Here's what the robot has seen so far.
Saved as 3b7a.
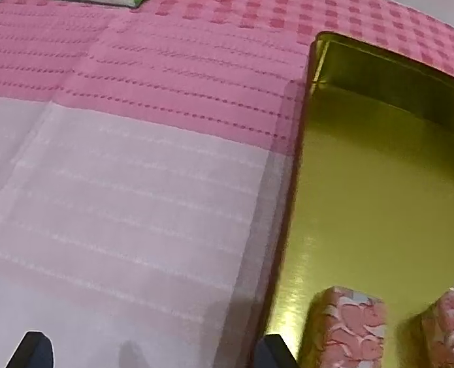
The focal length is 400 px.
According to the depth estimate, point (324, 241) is 22 cm from the camera.
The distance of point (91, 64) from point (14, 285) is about 18 cm.
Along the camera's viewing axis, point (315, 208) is 23 cm out.
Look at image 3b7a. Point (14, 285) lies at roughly 18 cm from the camera.
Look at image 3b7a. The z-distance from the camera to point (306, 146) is 26 cm.
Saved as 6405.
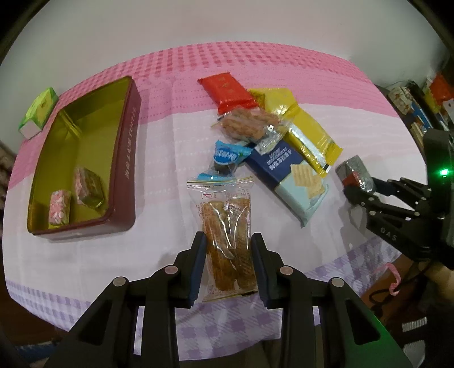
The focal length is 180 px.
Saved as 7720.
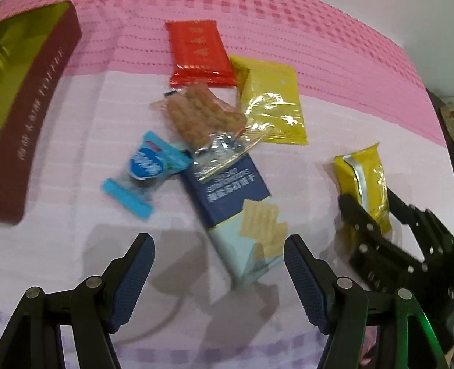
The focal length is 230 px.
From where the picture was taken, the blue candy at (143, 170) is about 14 cm away.
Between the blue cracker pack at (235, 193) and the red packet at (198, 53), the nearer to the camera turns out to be the blue cracker pack.
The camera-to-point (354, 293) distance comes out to 7 cm.
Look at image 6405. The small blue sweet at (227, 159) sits 18 cm from the camera.
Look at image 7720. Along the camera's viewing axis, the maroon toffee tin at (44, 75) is 13 cm out.
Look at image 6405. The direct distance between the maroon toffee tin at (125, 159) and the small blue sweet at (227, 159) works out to 12 cm.
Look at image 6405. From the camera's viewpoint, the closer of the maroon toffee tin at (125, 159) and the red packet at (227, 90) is the maroon toffee tin.
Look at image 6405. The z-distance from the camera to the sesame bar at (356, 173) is 18 cm.
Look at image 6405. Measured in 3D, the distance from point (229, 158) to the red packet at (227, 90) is 13 cm.
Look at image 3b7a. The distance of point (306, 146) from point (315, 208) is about 5 cm.
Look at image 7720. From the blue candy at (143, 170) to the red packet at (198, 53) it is 13 cm.
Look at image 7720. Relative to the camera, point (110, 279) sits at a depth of 7 cm.
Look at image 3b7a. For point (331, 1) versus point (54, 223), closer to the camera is point (54, 223).
